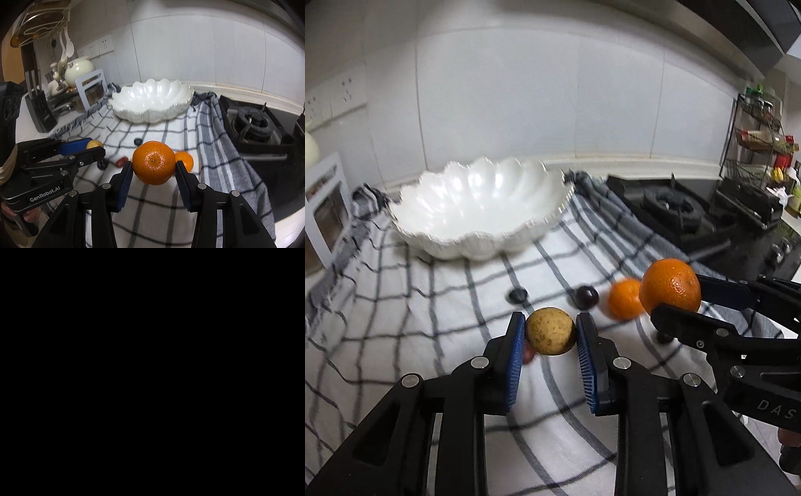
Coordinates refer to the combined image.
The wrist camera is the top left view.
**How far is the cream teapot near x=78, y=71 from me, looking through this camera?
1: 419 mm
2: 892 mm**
1

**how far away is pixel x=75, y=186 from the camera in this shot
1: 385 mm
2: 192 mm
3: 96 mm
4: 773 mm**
2

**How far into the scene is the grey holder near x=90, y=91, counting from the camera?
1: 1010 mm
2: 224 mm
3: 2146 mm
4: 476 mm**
4

